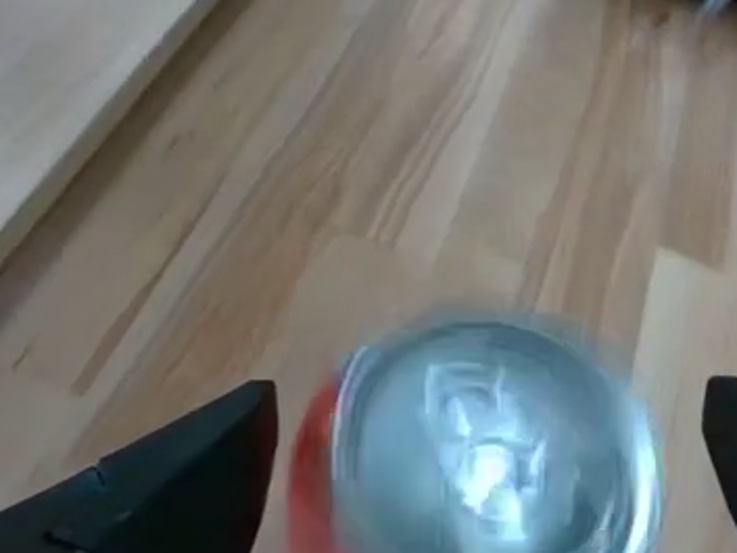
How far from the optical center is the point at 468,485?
9.8 cm

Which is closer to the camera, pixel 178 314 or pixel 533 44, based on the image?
pixel 178 314

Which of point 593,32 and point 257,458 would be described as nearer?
point 257,458

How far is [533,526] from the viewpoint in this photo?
0.309 feet

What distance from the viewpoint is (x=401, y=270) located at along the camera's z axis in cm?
26.3

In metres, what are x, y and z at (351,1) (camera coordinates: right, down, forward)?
(-0.007, -0.134, 0.335)

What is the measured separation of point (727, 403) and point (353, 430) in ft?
0.183

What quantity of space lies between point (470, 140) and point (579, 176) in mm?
52

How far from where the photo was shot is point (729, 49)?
365 millimetres

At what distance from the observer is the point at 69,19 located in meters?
0.244

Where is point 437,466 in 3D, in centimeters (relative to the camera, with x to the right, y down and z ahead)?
(1.0, 2.8, 9.9)

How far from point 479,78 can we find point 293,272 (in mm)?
140

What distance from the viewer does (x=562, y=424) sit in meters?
0.104

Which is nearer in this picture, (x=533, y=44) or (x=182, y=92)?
(x=182, y=92)

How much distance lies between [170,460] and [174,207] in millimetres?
196

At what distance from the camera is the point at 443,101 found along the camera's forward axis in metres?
0.311

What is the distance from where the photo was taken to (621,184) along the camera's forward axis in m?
0.302

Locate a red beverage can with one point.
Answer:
(472, 474)
